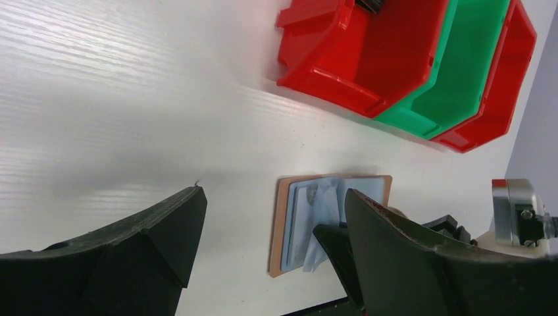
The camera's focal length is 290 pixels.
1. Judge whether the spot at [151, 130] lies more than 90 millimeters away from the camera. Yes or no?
Yes.
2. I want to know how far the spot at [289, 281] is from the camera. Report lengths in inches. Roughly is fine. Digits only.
13
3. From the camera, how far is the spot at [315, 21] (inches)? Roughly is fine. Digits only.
8
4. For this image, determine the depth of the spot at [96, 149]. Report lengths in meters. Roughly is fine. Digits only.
0.18
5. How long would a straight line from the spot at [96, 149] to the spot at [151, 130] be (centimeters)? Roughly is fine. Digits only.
4
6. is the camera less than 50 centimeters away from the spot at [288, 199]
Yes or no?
Yes.
